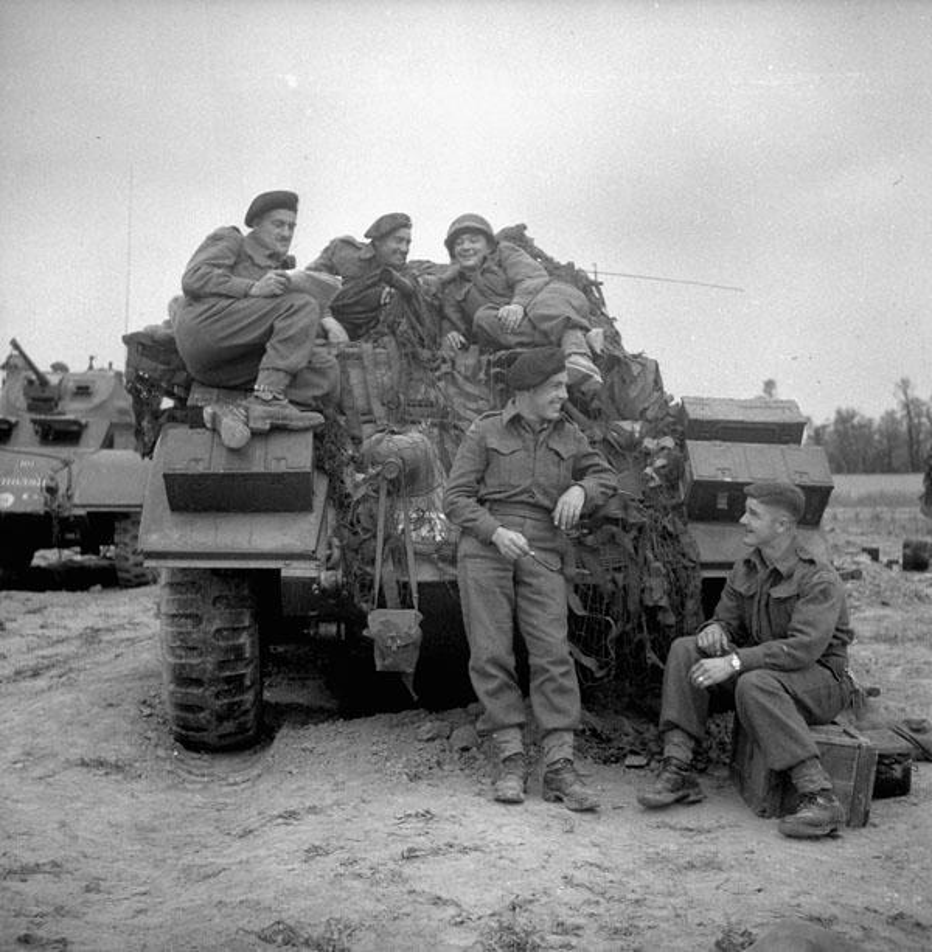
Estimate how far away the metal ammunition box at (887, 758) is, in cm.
446.5
